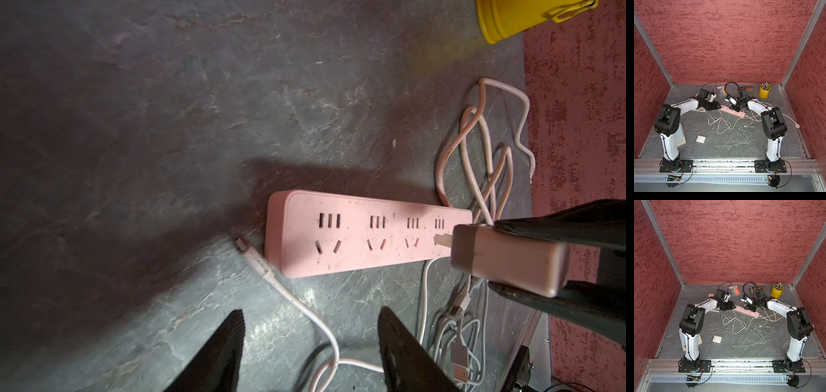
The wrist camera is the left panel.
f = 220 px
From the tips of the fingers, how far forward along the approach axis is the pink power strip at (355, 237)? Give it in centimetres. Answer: 5 cm
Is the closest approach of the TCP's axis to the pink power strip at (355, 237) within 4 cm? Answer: Yes
